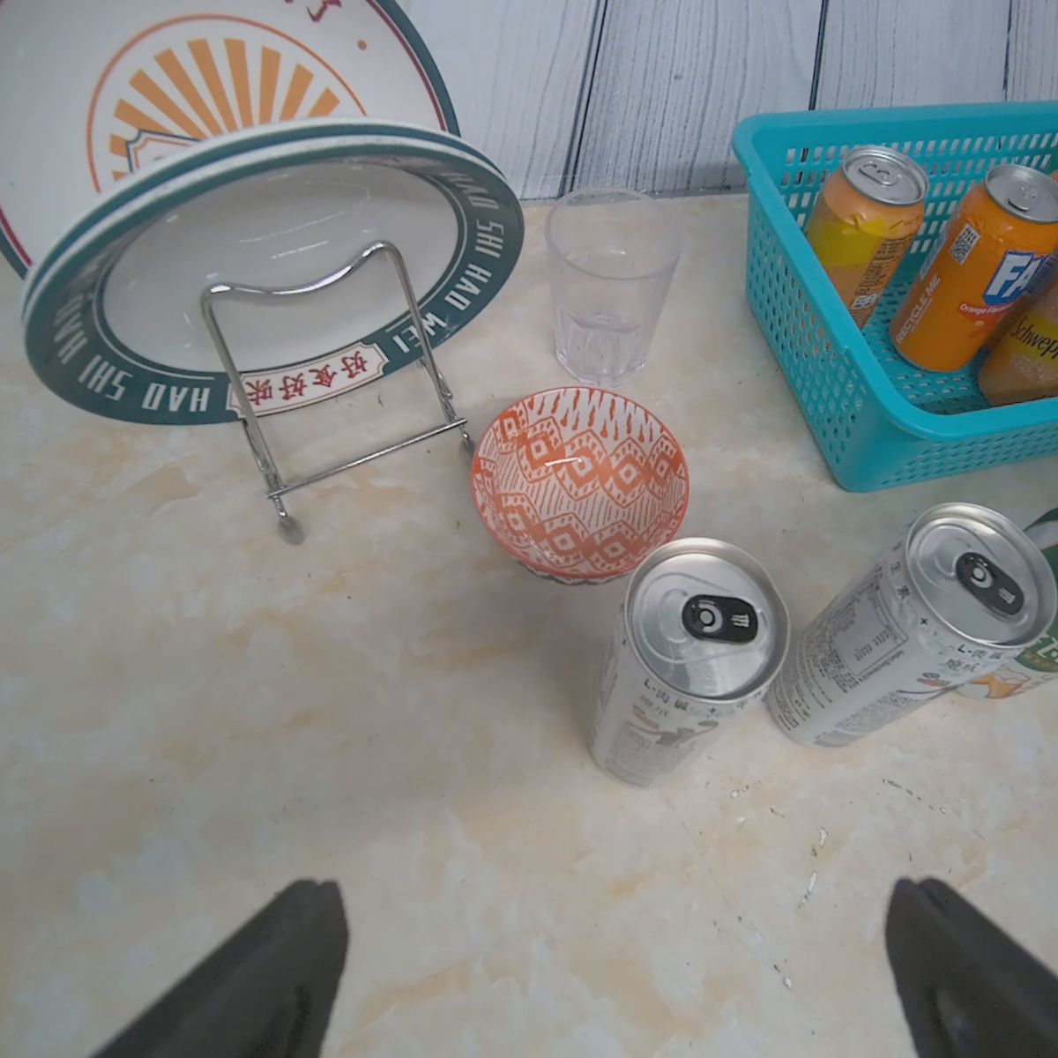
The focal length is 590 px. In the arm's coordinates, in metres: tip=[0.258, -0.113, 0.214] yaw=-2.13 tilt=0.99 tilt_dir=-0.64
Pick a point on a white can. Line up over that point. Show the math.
White can: at (698, 648)
Where the gripper would land: (548, 912)
Offset right in the picture ≈ 0.039 m
Offset up in the picture ≈ 0.067 m
Picture right, in the arm's axes = (cos(yaw), sin(yaw)) = (cos(-2.13), sin(-2.13)) = (-0.531, -0.848)
Picture up, in the arm's axes = (-sin(yaw), cos(yaw)) = (0.848, -0.531)
Move = offset right × picture right + offset up × picture up = 0.039 × (-0.531, -0.848) + 0.067 × (0.848, -0.531) = (0.036, -0.069) m
Goal = tip + move = (0.258, -0.113) + (0.036, -0.069) = (0.294, -0.182) m
Length of the move = √(0.036² + (-0.069)²) = 0.078 m
Lined up already (within 0.02 m)? 0.078 ≥ 0.02, so no
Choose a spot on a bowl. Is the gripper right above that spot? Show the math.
Bowl: at (581, 475)
Where the gripper would land: (548, 912)
Offset right in the picture ≈ 0.011 m
Offset up in the picture ≈ 0.216 m
Picture right, in the arm's axes = (cos(yaw), sin(yaw)) = (cos(-2.13), sin(-2.13)) = (-0.531, -0.848)
Picture up, in the arm's axes = (-sin(yaw), cos(yaw)) = (0.848, -0.531)
Move = offset right × picture right + offset up × picture up = 0.011 × (-0.531, -0.848) + 0.216 × (0.848, -0.531) = (0.177, -0.124) m
Goal = tip + move = (0.258, -0.113) + (0.177, -0.124) = (0.435, -0.237) m
Length of the move = √(0.177² + (-0.124)²) = 0.216 m
Lined up (within 0.02 m)? 0.216 ≥ 0.02, so no
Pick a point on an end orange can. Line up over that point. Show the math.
End orange can: at (998, 244)
Where the gripper would land: (548, 912)
Offset right in the picture ≈ 0.254 m
Offset up in the picture ≈ 0.330 m
Picture right, in the arm's axes = (cos(yaw), sin(yaw)) = (cos(-2.13), sin(-2.13)) = (-0.531, -0.848)
Picture up, in the arm's axes = (-sin(yaw), cos(yaw)) = (0.848, -0.531)
Move = offset right × picture right + offset up × picture up = 0.254 × (-0.531, -0.848) + 0.330 × (0.848, -0.531) = (0.145, -0.391) m
Goal = tip + move = (0.258, -0.113) + (0.145, -0.391) = (0.403, -0.504) m
Length of the move = √(0.145² + (-0.391)²) = 0.417 m
Lined up already (within 0.02 m)? 0.417 ≥ 0.02, so no
